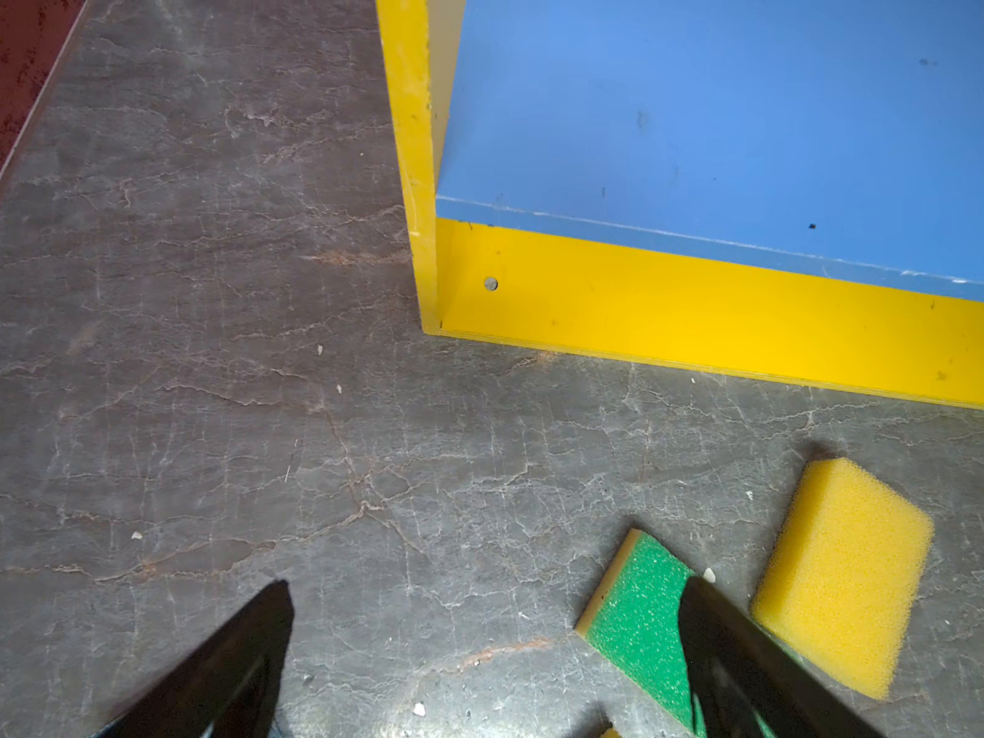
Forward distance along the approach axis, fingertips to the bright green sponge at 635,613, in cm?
9.0
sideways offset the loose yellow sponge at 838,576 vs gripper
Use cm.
right by 21.2
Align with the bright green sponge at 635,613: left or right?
right
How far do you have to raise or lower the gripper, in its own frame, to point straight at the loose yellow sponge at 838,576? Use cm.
down by 13.0
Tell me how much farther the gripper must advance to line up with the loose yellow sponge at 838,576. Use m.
0.106
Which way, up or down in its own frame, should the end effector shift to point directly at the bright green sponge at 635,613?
down
